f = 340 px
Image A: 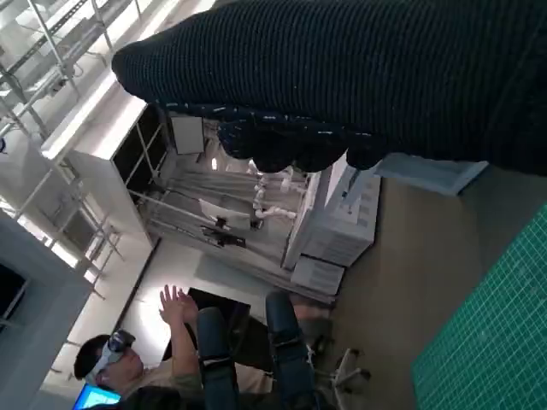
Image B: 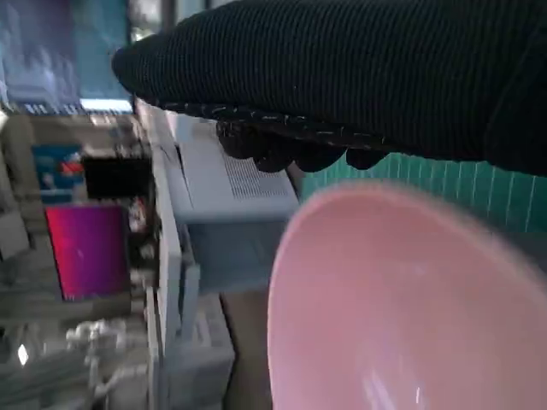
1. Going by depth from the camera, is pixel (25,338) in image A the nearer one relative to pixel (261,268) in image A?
Yes
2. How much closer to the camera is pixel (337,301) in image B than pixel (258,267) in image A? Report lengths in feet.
14
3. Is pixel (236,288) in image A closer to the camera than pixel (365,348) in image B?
No
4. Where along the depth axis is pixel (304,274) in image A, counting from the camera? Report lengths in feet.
14
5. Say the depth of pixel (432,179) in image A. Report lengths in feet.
6
